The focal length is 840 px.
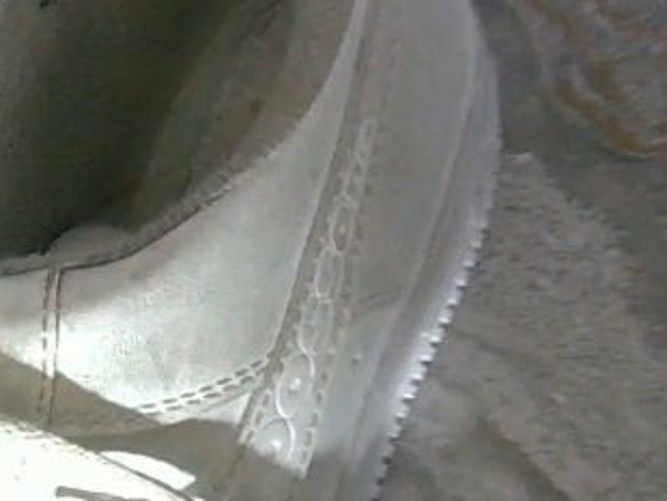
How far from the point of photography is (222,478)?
132mm

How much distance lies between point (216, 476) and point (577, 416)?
0.288 feet

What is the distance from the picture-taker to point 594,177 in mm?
197

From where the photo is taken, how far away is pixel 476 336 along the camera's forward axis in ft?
0.635

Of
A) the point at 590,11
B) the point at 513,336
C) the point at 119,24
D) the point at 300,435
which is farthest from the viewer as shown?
the point at 590,11

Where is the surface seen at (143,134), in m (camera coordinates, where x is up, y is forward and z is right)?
(0.024, 0.179, -0.040)

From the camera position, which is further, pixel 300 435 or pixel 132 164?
pixel 132 164

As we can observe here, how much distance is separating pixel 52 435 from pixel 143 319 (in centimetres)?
2.0

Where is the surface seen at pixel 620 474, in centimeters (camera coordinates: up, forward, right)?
(-4.8, 17.5, 6.1)

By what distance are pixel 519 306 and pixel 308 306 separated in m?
0.076

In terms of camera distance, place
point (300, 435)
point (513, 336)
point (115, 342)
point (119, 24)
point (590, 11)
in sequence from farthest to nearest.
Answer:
point (590, 11)
point (513, 336)
point (119, 24)
point (300, 435)
point (115, 342)

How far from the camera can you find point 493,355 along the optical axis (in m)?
0.191

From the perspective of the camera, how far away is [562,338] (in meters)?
0.188

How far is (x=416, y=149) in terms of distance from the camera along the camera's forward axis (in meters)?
0.151

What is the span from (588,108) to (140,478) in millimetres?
139

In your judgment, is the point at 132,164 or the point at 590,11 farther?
the point at 590,11

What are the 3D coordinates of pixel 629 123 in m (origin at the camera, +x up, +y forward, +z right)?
(0.029, 0.199, 0.069)

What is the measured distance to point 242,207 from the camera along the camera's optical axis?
0.122 m

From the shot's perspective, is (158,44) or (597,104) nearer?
(158,44)

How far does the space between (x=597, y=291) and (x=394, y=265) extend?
0.060 m

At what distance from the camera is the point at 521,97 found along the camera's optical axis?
209mm

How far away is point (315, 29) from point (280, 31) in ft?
0.212

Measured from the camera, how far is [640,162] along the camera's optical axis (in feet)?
0.641
